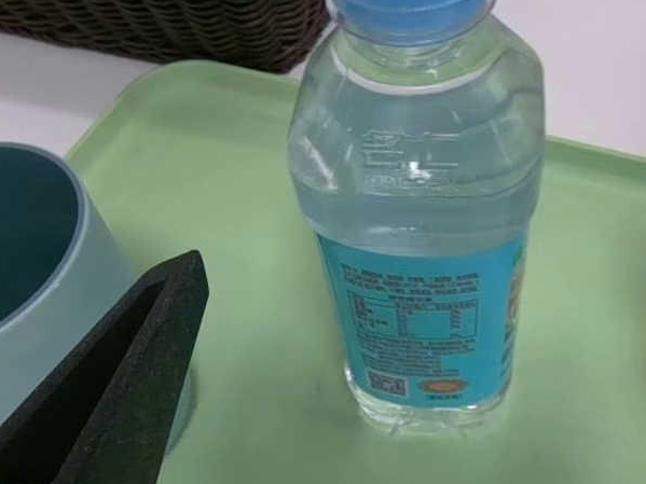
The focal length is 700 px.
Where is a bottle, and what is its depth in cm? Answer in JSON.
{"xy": [418, 119], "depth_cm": 14.3}
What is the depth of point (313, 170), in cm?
15.5
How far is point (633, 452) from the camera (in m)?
0.245
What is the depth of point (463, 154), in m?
0.148
